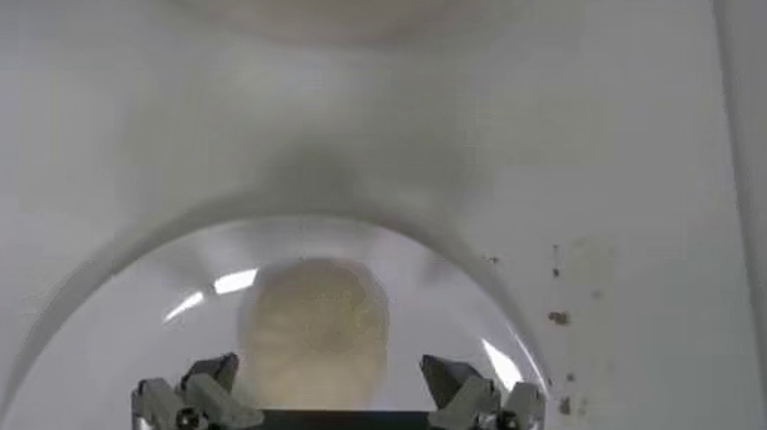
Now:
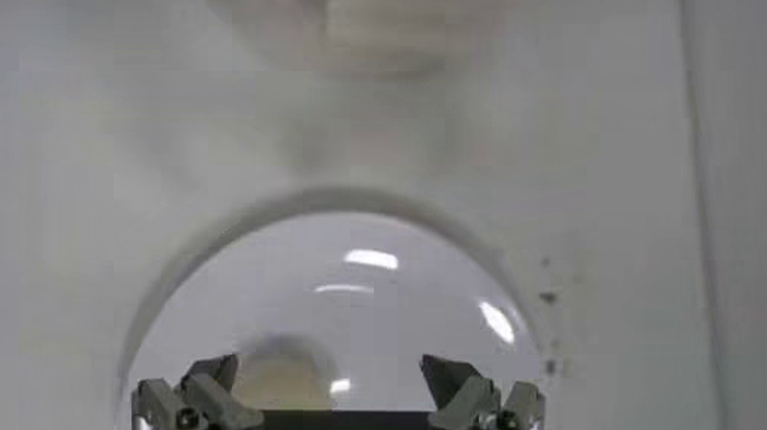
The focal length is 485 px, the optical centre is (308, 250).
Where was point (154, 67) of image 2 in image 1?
[46, 34]
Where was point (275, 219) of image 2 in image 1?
[207, 227]
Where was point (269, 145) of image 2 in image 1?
[199, 132]
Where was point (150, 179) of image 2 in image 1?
[40, 179]
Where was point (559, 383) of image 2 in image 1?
[576, 424]
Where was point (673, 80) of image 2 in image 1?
[701, 47]
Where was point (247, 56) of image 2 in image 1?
[169, 20]
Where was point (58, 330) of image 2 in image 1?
out of view
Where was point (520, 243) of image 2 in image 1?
[523, 250]
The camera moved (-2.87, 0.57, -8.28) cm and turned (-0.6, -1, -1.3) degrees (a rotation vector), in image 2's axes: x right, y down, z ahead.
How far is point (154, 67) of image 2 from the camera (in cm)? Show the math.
Same point in image 1: (46, 34)
Lens distortion: small
Corrected for the turn = (46, 34) rotated by (0.6, 1, 1.3) degrees = (61, 24)
Shift in x = 61 − 154 = -93 px
Pixels from centre = 61 − 308 = -247 px
Depth = (focal length × move right − pixels from centre × move ahead) / shift = (485 × (-2.87) − (-247) × (-8.28)) / (-93) = (-1391.95 − 2045.16) / (-93) = -3437.11 / (-93) = 37.0 cm
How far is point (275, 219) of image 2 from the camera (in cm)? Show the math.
Same point in image 1: (207, 227)
Lens distortion: small
Corrected for the turn = (207, 227) rotated by (0.6, 1, 1.3) degrees = (216, 220)
Shift in x = 216 − 275 = -59 px
Pixels from centre = 216 − 308 = -92 px
Depth = (focal length × move right − pixels from centre × move ahead) / shift = (485 × (-2.87) − (-92) × (-8.28)) / (-59) = (-1391.95 − 761.76) / (-59) = -2153.71 / (-59) = 36.5 cm
